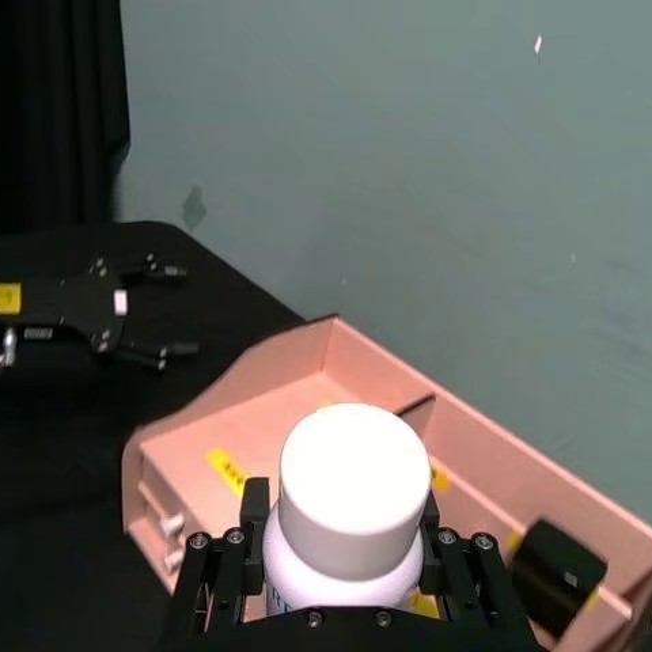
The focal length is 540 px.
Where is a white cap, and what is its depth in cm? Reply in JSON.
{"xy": [330, 489], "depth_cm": 11.6}
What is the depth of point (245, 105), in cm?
71.3
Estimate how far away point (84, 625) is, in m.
0.33
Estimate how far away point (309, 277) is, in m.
0.70
